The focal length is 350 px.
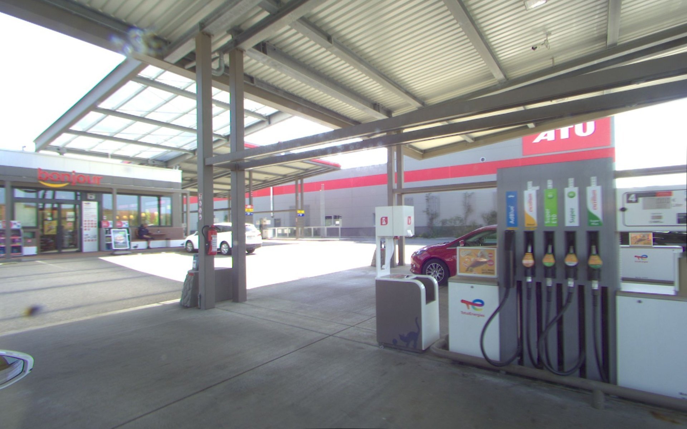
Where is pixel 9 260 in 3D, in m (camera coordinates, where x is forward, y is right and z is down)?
(13.42, -12.78, 1.46)

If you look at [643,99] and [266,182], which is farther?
[266,182]

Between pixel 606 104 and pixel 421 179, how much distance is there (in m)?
29.5

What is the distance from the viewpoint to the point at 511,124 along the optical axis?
12.8ft

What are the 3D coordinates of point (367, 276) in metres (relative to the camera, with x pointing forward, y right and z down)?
(10.07, 0.68, 1.52)

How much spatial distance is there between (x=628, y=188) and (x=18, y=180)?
18.7 m

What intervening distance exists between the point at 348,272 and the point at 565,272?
7.83 meters

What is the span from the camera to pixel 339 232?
37857 mm

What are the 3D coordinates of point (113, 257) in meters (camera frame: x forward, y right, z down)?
(14.98, -9.82, 1.49)

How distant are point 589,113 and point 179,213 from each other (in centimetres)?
2110

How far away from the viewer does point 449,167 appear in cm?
3092

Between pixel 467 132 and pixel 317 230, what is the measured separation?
35.8 m

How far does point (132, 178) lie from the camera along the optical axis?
736 inches

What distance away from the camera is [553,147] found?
2628cm

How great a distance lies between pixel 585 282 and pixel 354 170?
34178 millimetres

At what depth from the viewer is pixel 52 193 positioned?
18837 mm

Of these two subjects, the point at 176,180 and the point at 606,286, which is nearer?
the point at 606,286

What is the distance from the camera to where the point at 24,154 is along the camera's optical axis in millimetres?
15177

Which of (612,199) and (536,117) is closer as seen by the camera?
(612,199)

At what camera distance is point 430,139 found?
452 centimetres

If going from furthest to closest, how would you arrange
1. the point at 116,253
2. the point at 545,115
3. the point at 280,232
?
the point at 280,232, the point at 116,253, the point at 545,115

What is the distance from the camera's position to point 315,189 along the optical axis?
3998cm

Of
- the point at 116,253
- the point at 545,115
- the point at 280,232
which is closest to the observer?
the point at 545,115
